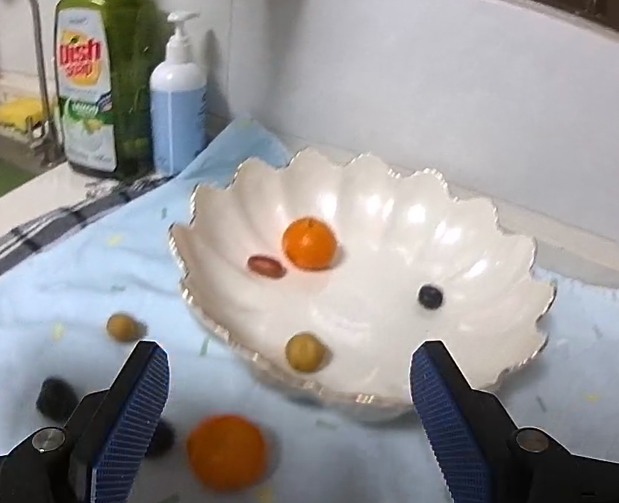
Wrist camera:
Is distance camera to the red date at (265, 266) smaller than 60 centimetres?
Yep.
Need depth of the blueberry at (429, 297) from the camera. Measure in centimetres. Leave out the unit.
37
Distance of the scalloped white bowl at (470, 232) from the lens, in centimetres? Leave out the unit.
40
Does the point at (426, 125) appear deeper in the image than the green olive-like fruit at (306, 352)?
Yep.
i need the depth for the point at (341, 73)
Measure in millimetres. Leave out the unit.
430
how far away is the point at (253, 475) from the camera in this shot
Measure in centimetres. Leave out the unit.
23
